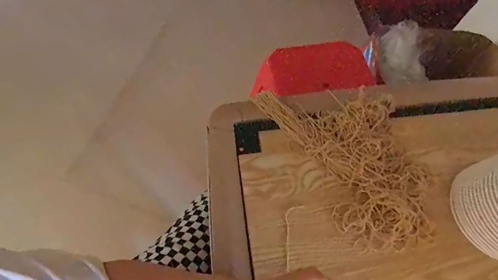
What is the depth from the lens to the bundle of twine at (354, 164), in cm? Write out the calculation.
Edge pixels: (271, 92), (378, 251)
Real size parallel to the image plane ≈ 33.3 cm
Size in pixels = √((378 − 271)² + (251 − 92)²) = 192 px
Focal length ≈ 300 px
Distance = focal length × real size / size in pixels = 300 × 33.3 / 192 = 52.0 cm
